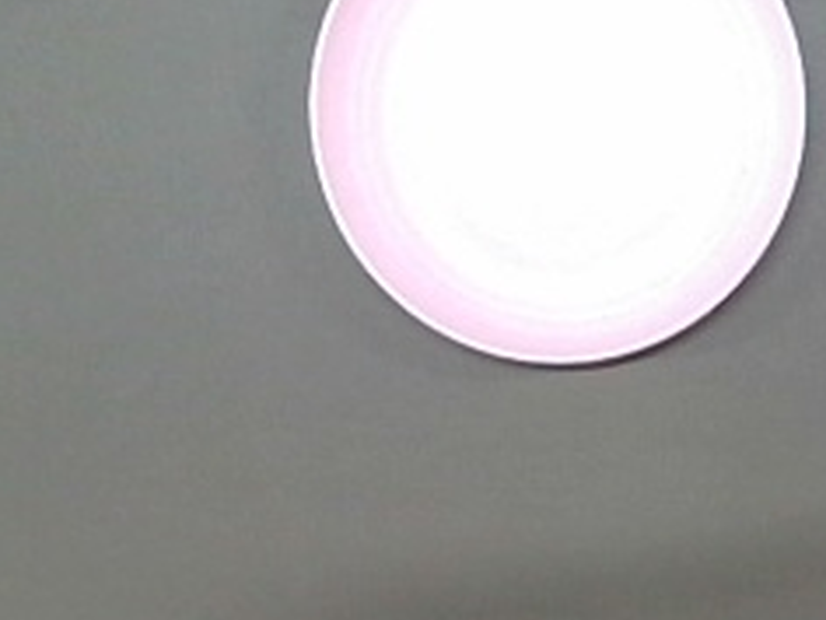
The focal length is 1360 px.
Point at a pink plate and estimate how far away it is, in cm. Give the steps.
Position in the image: (558, 71)
Edge pixels: (309, 108), (803, 108)
Size in pixels = 803 − 309 = 494 px
Actual size ≈ 19.8 cm
Depth = focal length × actual size / size in pixels = 1360 × 19.8 / 494 = 54.5 cm
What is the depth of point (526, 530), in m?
0.591
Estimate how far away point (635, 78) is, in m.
0.550
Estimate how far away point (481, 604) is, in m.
0.597
